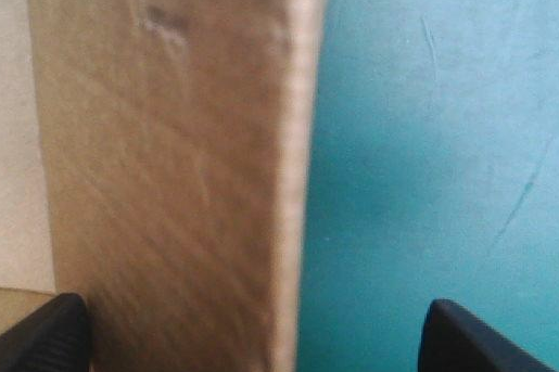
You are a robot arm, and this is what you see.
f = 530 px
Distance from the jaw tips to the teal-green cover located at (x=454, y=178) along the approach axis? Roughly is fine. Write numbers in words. Five centimetres.
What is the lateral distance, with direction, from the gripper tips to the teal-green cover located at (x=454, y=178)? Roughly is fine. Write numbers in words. Right by six centimetres.
